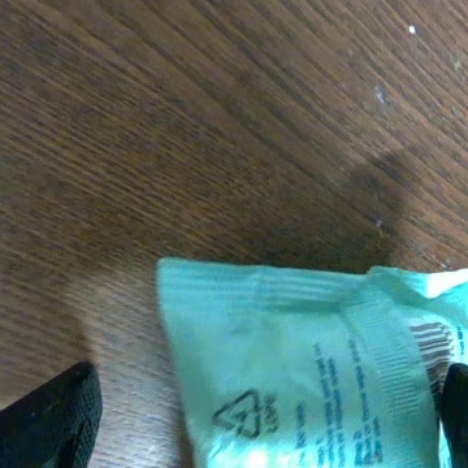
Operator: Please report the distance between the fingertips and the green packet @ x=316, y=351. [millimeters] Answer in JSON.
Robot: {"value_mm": 15}
